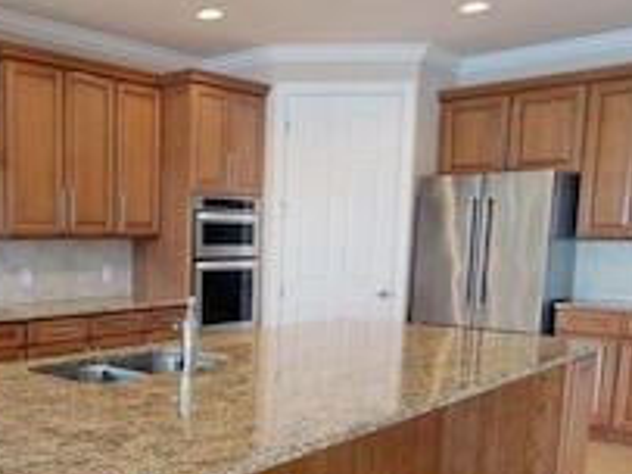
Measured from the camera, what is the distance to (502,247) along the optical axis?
5606 mm

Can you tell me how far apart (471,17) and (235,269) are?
2109 millimetres

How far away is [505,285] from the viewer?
558 centimetres

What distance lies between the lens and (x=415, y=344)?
323 centimetres

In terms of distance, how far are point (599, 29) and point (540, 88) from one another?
0.46m

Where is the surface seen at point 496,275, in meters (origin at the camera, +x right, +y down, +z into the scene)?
(1.11, 0.30, 5.61)

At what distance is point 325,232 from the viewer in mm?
5776

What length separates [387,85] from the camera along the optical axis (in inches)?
229

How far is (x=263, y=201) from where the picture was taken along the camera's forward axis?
5.64 metres

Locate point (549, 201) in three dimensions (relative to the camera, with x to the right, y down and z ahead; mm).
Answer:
(1375, -183, 5516)

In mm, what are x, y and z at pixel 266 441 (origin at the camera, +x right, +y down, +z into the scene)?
(-117, 447, 1633)

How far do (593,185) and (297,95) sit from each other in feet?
6.57

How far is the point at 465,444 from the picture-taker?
3.56 metres

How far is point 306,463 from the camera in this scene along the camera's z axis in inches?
101

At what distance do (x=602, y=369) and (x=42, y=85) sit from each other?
3956 millimetres

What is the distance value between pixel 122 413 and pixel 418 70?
14.8ft

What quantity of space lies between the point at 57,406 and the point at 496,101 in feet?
15.5

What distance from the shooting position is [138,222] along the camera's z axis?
4945 millimetres
